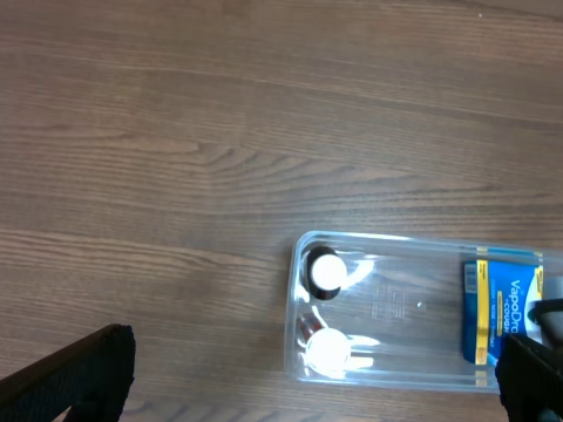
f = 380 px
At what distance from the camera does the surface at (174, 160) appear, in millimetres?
451 mm
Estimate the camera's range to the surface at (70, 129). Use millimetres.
453 mm
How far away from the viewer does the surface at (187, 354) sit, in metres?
0.414 m
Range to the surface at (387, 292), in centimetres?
43.2 cm
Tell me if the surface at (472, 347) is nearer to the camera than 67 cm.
yes
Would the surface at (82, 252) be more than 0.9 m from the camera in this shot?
no
